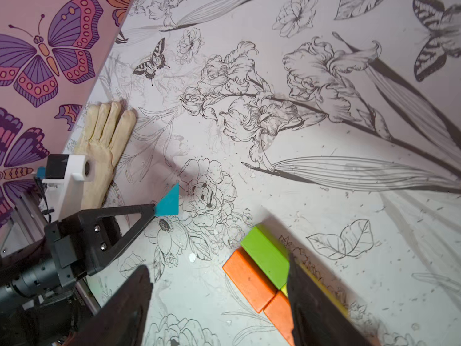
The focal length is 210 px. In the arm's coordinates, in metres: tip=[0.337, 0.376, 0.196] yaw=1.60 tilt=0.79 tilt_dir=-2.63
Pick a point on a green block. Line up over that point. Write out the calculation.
Green block: pixel (260, 243)
Where the gripper would land: (281, 234)
Offset right in the picture ≈ -0.020 m
Offset up in the picture ≈ -0.007 m
Picture right, in the arm's axes = (cos(yaw), sin(yaw)) = (cos(1.60), sin(1.60)) = (-0.029, 1.000)
Picture up, in the arm's axes = (-sin(yaw), cos(yaw)) = (-1.000, -0.029)
Move = offset right * picture right + offset up * picture up = -0.020 * (-0.029, 1.000) + (-0.007) * (-1.000, -0.029) = (0.008, -0.020) m
Target = tip + move = (0.337, 0.376) + (0.008, -0.020) = (0.345, 0.356) m
Length of the move = sqrt(0.008^2 + (-0.020)^2) = 0.022 m
Lined up already (within 0.02 m)? 0.022 >= 0.02, so no
